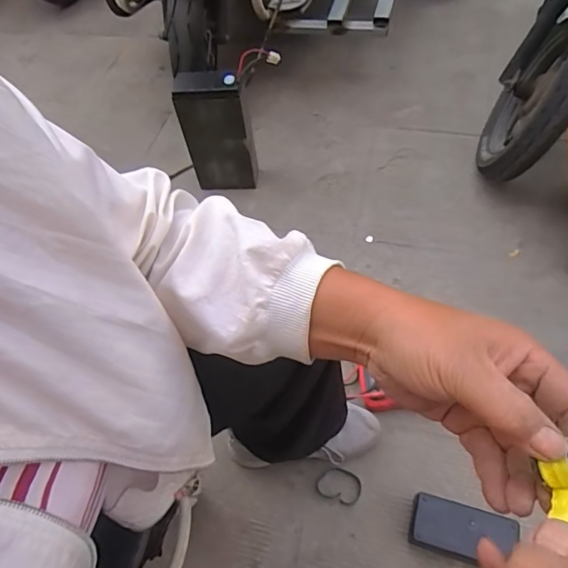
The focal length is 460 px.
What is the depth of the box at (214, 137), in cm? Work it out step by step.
Edges: (204, 71), (225, 189)
Physical span: about 26.7 cm
Span in the image = sqrt((225 - 204)^2 + (189 - 71)^2) = 120 px
Depth = focal length * physical span / span in the image = 460 * 26.7 / 120 = 102.3 cm
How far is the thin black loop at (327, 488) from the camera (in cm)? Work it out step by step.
Edges: (316, 479), (360, 495)
Physical span: about 7.4 cm
Span in the image = sqrt((360 - 316)^2 + (495 - 479)^2) = 47 px
Depth = focal length * physical span / span in the image = 460 * 7.4 / 47 = 72.4 cm
